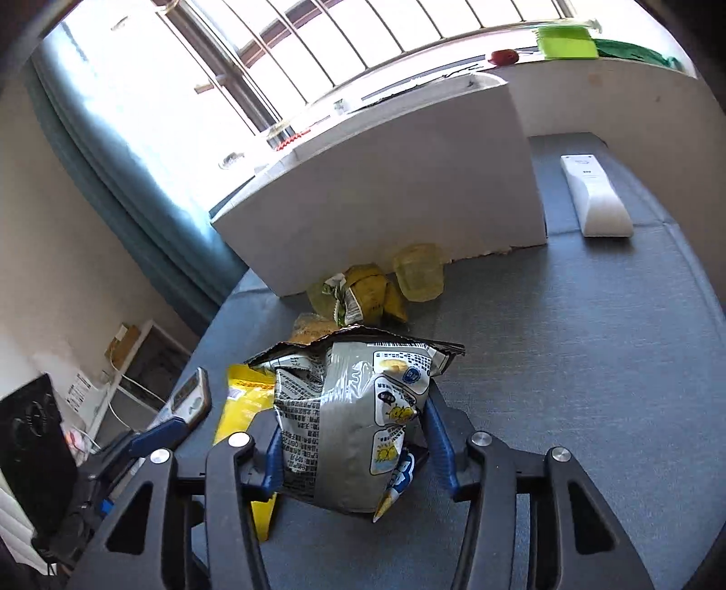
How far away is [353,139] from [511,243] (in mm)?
133

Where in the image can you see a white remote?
[595, 194]

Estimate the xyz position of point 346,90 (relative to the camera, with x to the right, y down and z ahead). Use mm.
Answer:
(-35, -724, 691)

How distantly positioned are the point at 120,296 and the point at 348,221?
1.028 meters

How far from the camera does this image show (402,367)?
0.317 ft

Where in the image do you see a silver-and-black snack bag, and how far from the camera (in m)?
(349, 408), 0.086 m

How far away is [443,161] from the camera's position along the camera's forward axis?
0.149 meters

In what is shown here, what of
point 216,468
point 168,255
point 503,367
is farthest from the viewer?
point 168,255

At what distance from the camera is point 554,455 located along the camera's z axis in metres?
0.061

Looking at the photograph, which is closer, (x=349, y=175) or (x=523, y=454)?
(x=523, y=454)

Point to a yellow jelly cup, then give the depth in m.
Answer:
(418, 272), 0.187 m

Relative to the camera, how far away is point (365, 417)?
85mm

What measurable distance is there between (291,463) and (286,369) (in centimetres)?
3.9

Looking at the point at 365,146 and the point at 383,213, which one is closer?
the point at 365,146

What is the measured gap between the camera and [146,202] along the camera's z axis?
498 millimetres

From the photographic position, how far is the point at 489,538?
1.59 inches

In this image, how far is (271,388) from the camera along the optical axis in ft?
0.605

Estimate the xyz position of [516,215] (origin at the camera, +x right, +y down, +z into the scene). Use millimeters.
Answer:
(110, -68, 162)

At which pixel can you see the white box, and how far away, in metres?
(386,191), 0.178 metres

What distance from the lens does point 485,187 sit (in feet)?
0.504

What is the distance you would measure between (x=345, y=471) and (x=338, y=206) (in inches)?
6.93
